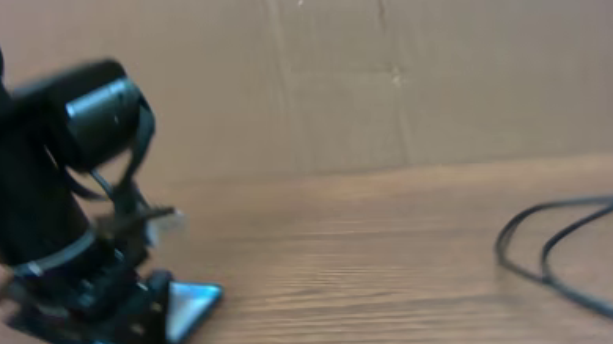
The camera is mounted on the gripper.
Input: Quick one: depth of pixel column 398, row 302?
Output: That's 40.3 cm.
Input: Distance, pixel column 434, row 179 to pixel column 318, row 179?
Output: Close to 15.9 cm.
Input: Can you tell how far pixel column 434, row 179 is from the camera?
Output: That's 58.8 cm.
